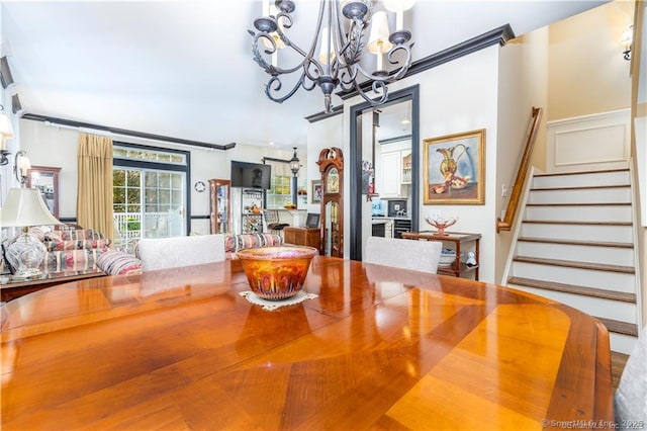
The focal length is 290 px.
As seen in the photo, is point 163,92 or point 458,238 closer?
point 458,238

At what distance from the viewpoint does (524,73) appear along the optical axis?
3299mm

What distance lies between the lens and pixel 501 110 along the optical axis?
2.70 meters

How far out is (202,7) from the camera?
7.25 ft

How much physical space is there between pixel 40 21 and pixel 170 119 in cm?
270

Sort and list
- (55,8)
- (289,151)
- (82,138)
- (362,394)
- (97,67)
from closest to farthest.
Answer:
1. (362,394)
2. (55,8)
3. (97,67)
4. (82,138)
5. (289,151)

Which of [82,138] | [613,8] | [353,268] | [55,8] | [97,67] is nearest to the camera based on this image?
[353,268]

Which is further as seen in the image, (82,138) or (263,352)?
(82,138)

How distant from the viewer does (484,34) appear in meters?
2.55

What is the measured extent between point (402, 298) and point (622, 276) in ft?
8.44

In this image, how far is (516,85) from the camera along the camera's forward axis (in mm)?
3057

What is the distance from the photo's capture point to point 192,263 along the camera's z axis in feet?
5.65

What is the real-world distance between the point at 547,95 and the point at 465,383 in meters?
5.52

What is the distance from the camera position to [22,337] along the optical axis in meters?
0.72

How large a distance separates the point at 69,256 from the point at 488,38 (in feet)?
13.2

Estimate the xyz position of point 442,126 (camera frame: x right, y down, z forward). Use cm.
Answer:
(120, -90, 296)

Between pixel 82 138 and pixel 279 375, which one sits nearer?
pixel 279 375

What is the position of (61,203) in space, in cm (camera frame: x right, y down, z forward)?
(-459, -20, 511)

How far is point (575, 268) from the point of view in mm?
2613

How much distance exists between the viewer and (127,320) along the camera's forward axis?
2.76ft

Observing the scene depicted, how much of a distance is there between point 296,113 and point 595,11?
14.4 ft

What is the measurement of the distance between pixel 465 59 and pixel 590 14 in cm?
307

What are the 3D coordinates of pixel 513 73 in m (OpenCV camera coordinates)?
(1.91, -1.43, 2.95)
